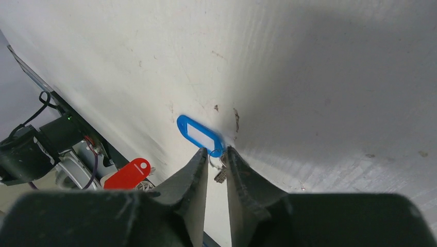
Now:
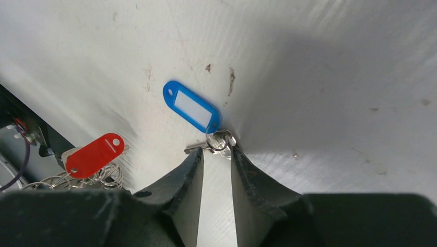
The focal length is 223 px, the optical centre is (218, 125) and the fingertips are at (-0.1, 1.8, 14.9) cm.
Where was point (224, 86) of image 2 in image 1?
[231, 123]
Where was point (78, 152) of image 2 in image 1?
[116, 174]
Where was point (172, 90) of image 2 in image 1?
[183, 122]
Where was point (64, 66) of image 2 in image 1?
[111, 98]
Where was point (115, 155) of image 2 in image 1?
[144, 176]
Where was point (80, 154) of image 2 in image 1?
[117, 175]
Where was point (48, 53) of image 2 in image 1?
[99, 87]
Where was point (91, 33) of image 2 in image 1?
[126, 75]
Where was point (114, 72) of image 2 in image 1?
[146, 106]
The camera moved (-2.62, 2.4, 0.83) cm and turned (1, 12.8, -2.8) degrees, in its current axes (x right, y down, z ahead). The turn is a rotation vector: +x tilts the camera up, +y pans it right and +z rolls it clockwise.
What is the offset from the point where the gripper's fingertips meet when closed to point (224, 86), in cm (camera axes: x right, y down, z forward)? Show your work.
Same point in image 1: (231, 123)
Lens distortion: small
With the camera's turn undone = (231, 123) rotated by (-1, -12.8, 2.8) degrees = (181, 126)
Disparity in x = 181 - 224 = -43 px
Pixels from centre = 181 - 218 = -37 px
Depth = (focal length * move right - pixels from centre * move ahead) / disparity = (223 * (-2.62) - (-37) * 0.83) / (-43) = (-584.26 - (-30.71)) / (-43) = -553.55 / (-43) = 12.9 cm
Right of the camera = (x - centre x) * depth / focal length = (224 - 218) * 12.9 / 223 = 0.3 cm
Down from the camera = (y - centre y) * depth / focal length = (86 - 125) * 12.9 / 223 = -2.3 cm
Offset = (right, down, depth) - fingertips = (0.3, -2.3, 12.9) - (-0.1, 1.8, 14.9) = (0.4, -4.1, -2.0) cm
Would closing now pinch that exact spot? no
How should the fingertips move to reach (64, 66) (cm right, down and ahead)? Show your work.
Same point in image 1: (111, 98)
Lens distortion: small
With the camera's turn undone = (111, 98) rotated by (-1, -12.8, 2.8) degrees = (43, 91)
Disparity in y = 91 - 66 = 25 px
Pixels from centre = 91 - 125 = -34 px
Depth = (focal length * move down - pixels from centre * move ahead) / disparity = (223 * 2.4 - (-34) * 0.83) / 25 = (535.2 - (-28.22)) / 25 = 563.42 / 25 = 22.5 cm
Right of the camera ≈ -15.8 cm
Down from the camera ≈ -6.1 cm
Offset = (right, down, depth) - fingertips = (-15.8, -6.1, 22.5) - (-0.1, 1.8, 14.9) = (-15.7, -7.9, 7.6) cm
Would closing now pinch that exact spot? no
